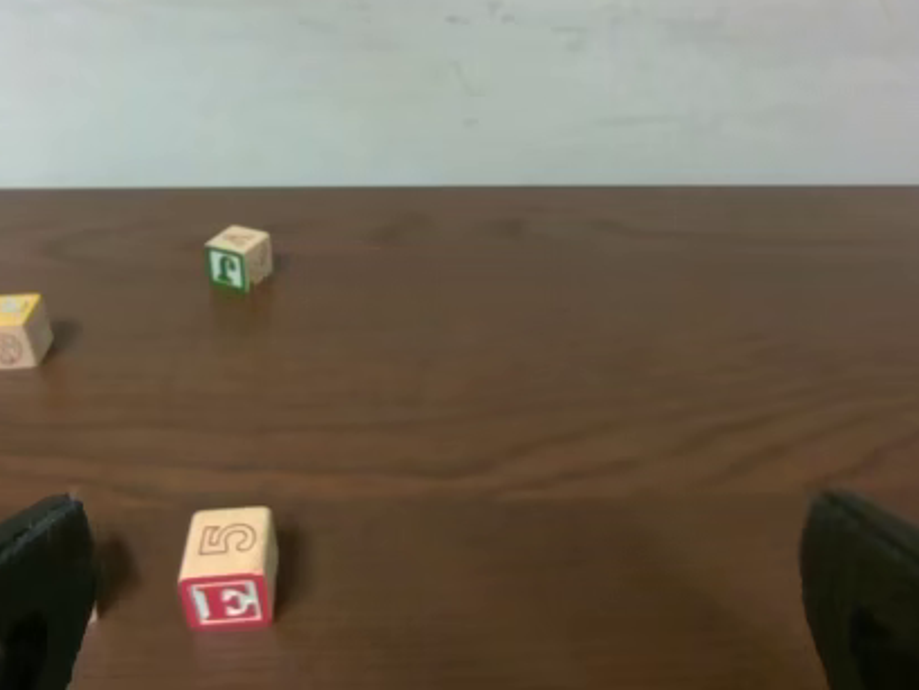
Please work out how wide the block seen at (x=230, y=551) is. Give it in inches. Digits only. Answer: 1.3
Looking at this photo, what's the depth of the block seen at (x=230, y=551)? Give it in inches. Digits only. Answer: 10.3
